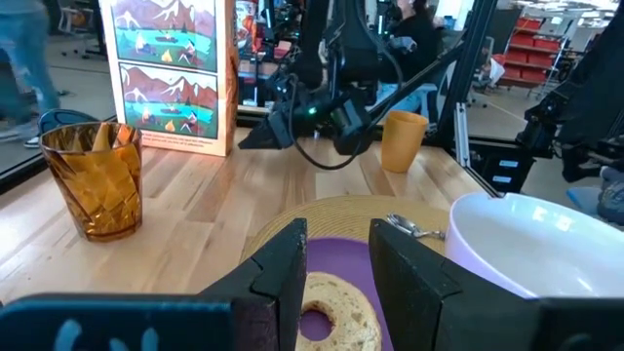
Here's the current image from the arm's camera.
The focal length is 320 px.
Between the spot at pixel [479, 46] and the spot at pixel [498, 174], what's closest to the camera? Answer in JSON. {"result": "spot at pixel [479, 46]"}
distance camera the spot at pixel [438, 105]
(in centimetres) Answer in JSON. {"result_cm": 74.9}
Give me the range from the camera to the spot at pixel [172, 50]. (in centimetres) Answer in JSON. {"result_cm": 50.1}
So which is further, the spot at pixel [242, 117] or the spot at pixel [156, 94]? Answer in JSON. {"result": "spot at pixel [242, 117]"}
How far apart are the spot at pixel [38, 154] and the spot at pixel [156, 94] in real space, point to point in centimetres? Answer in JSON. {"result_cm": 19.3}
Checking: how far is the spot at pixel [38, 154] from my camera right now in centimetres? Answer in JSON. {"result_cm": 47.0}
